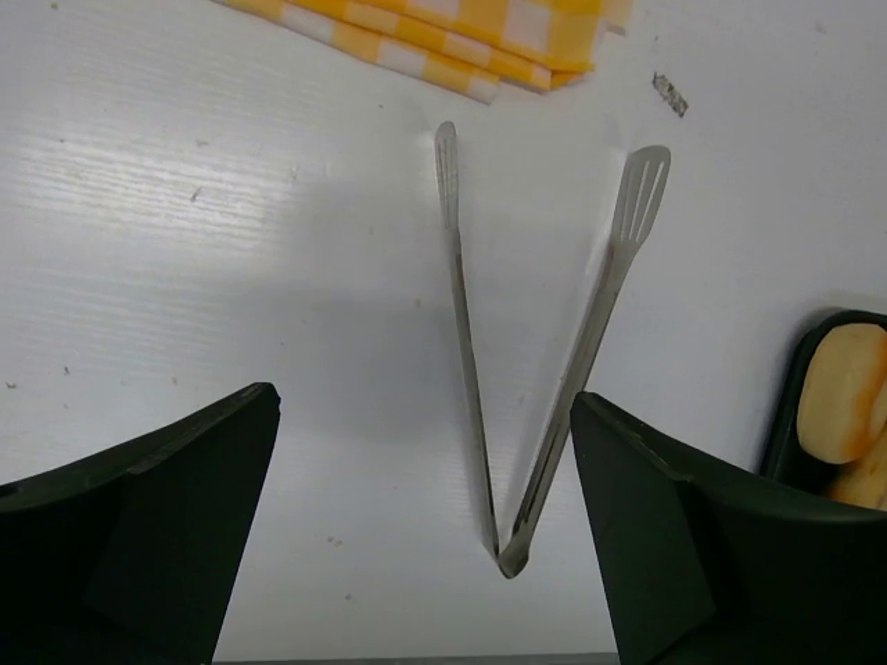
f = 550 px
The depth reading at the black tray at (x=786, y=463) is 375 millimetres.
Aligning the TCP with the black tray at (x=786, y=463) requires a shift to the right.
